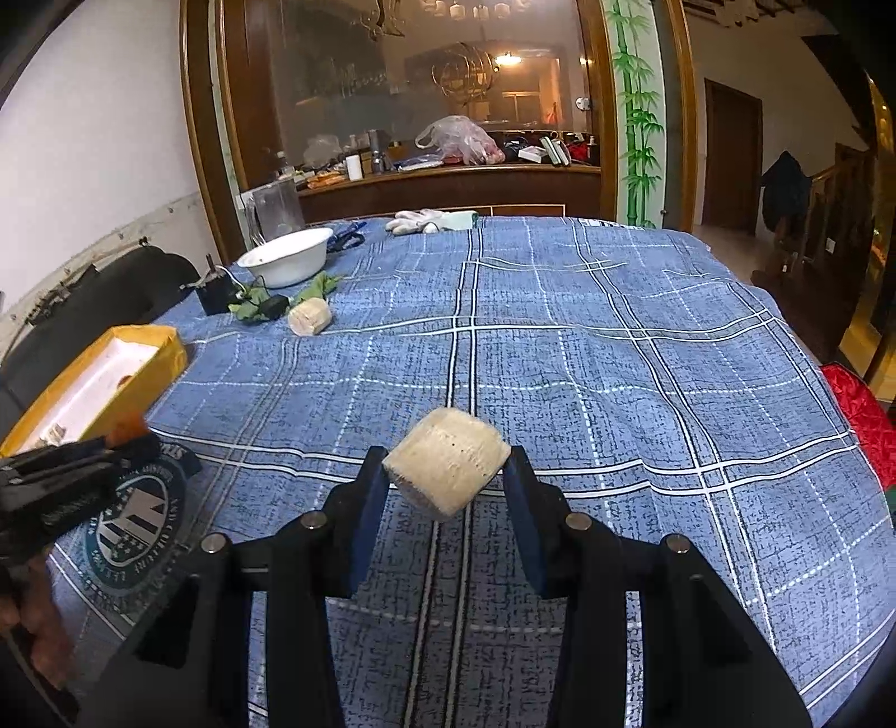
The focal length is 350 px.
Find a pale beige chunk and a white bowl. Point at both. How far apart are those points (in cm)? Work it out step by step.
Pale beige chunk: at (452, 453), depth ≈ 10.5 cm
White bowl: at (290, 259), depth ≈ 40.7 cm
Difference across the image ≈ 26.7 cm
Depth difference = 40.7 - 10.5 = 30.2 cm
Distance = √(difference across the image² + depth difference²) = √(26.7² + 30.2²) = 40.3 cm
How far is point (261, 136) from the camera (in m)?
0.975
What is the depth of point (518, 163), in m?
0.774
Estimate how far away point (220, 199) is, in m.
1.115
